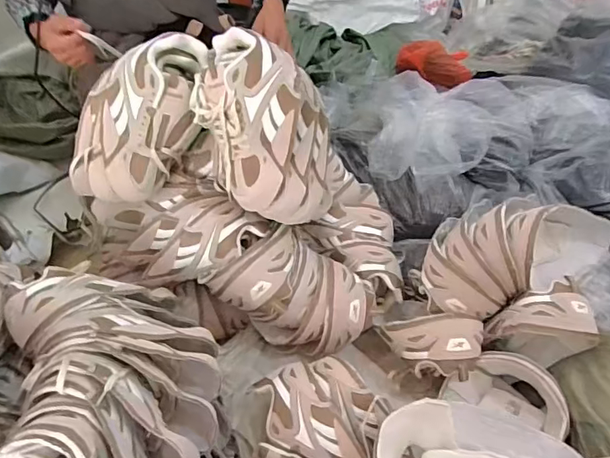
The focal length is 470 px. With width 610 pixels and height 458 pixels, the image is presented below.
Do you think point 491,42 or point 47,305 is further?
point 491,42

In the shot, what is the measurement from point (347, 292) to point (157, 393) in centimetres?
34.1

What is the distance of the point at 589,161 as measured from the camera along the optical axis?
3.351 ft

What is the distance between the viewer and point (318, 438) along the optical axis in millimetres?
668

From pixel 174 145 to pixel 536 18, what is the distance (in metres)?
1.53

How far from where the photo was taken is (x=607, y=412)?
2.161 feet

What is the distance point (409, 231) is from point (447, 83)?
0.50 meters

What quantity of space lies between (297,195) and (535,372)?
0.44m

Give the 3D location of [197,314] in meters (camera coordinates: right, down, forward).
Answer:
(-0.191, 0.152, 0.843)

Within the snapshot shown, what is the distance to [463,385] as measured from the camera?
0.77 m

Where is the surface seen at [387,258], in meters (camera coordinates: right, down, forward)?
(0.150, 0.053, 0.861)

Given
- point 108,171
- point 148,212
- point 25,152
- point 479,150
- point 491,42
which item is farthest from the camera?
point 491,42

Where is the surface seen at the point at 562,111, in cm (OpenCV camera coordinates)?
(63.1, -28.7, 116.0)

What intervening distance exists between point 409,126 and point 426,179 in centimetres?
11.9

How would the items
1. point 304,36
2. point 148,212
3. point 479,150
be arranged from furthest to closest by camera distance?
point 304,36, point 479,150, point 148,212

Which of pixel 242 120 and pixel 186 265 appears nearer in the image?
pixel 242 120

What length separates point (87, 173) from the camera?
71.9cm

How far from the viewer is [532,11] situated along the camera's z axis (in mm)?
1676

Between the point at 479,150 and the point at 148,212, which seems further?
the point at 479,150

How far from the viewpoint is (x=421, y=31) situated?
1782mm

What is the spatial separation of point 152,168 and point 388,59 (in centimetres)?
101.5

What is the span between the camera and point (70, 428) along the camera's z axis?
1.662 ft

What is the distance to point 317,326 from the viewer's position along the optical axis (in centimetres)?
80.0
